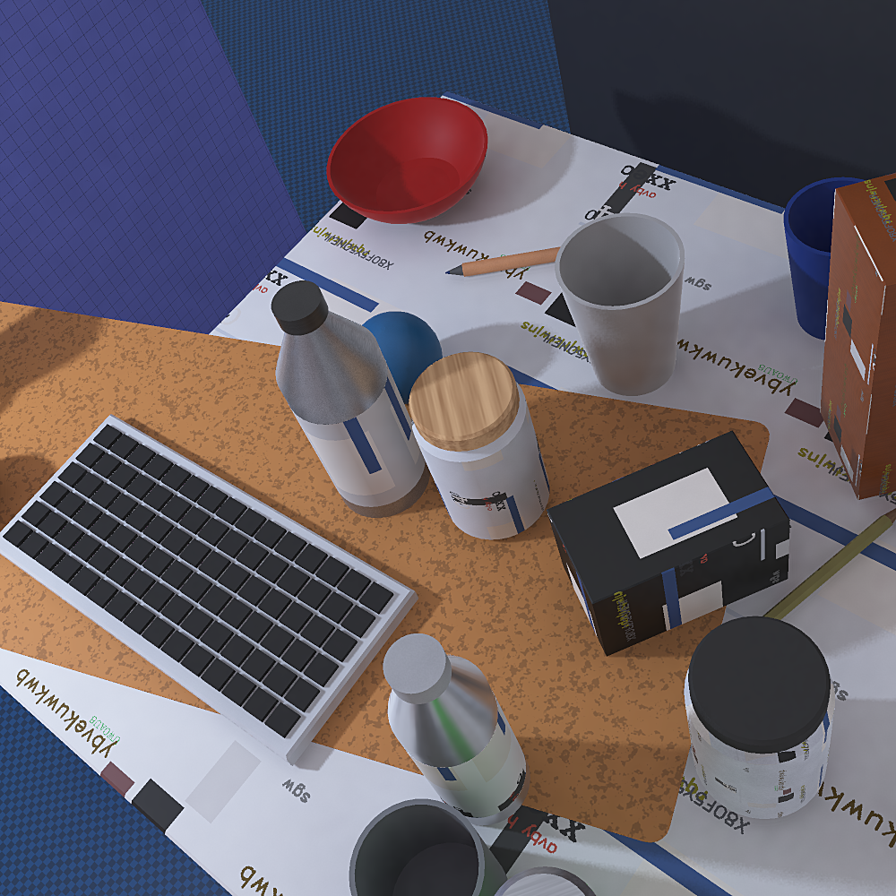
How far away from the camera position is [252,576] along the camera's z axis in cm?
76.5

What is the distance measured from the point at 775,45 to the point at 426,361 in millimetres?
438

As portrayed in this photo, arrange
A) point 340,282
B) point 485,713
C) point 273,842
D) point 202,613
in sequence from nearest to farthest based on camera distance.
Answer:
point 485,713 → point 273,842 → point 202,613 → point 340,282

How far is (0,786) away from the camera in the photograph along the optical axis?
1504mm

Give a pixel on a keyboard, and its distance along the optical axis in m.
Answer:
[207,583], 0.770 m

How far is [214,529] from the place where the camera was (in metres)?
0.793

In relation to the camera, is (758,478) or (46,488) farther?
(46,488)

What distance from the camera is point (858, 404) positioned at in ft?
2.158

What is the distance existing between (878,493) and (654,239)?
21.3cm

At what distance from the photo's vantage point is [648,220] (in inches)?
29.26

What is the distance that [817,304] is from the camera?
757 millimetres

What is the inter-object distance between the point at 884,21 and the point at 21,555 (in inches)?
29.82

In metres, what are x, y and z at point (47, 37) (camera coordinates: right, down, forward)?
(-0.377, -0.387, 1.091)

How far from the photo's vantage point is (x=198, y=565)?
30.83 inches

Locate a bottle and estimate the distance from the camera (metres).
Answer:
[348, 404], 0.686 metres

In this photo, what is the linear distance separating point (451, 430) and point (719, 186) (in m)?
0.359

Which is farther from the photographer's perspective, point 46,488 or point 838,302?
point 46,488

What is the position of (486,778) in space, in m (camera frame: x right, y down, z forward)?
(0.020, 0.172, 0.601)

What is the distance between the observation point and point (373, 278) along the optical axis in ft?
3.013
